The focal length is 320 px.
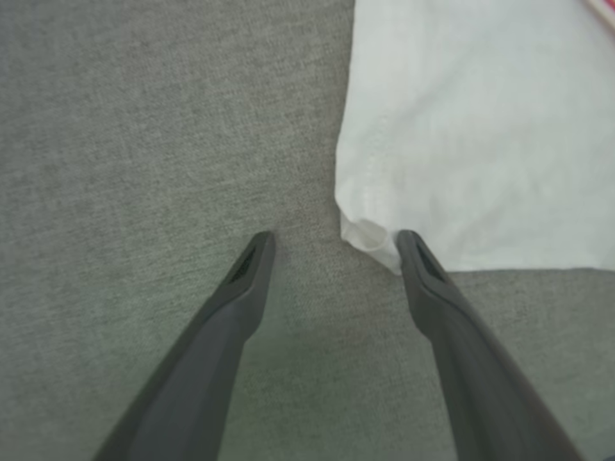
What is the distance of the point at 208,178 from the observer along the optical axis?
0.101 m

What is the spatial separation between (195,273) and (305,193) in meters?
0.044

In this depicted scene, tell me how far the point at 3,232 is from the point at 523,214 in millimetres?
172

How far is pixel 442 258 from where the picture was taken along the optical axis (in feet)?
0.339

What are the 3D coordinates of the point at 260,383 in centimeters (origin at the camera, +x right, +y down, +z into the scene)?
(-1.6, 5.2, 10.8)

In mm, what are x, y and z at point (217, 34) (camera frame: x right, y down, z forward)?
(-29, -63, 98)

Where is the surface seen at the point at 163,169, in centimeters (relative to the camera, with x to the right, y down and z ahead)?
(-4.6, -1.9, 10.2)

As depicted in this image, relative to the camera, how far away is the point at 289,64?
0.321ft

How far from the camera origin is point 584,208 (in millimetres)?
97

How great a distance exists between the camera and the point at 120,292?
0.105 metres

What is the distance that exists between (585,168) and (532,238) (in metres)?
0.029

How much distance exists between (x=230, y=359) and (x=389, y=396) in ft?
0.210

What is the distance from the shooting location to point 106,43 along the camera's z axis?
10.0 centimetres

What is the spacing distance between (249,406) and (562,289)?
115 millimetres

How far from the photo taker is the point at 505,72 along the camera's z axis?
0.094 meters

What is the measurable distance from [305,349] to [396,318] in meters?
0.032

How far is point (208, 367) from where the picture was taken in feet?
0.215

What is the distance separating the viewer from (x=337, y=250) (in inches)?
4.01
